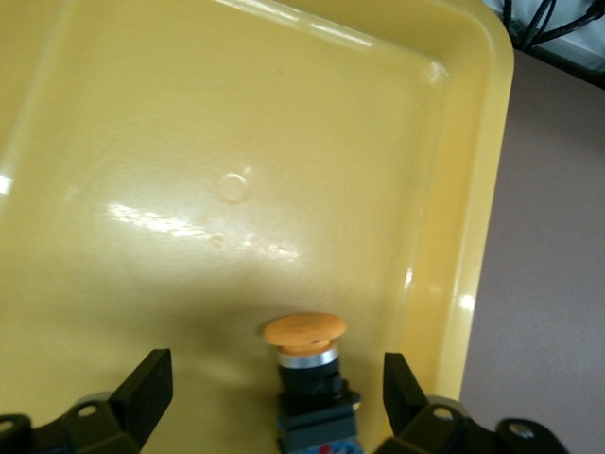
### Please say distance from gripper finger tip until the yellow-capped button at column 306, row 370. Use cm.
1.3

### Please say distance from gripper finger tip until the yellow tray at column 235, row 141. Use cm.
11.5

